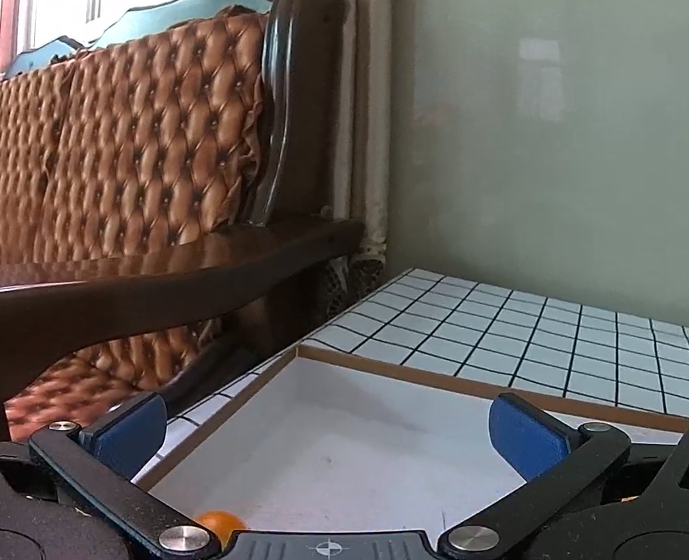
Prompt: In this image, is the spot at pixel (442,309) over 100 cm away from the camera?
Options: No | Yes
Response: No

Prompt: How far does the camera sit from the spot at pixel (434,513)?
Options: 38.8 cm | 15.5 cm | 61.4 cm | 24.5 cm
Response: 24.5 cm

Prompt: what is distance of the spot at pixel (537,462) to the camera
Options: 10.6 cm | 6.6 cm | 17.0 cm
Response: 10.6 cm

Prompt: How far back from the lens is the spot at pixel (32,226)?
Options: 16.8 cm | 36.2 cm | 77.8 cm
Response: 77.8 cm

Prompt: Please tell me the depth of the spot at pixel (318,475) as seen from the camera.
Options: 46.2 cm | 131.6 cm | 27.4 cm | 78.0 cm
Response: 27.4 cm

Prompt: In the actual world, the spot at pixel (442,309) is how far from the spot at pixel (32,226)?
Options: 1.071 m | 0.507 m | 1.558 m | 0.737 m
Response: 0.737 m

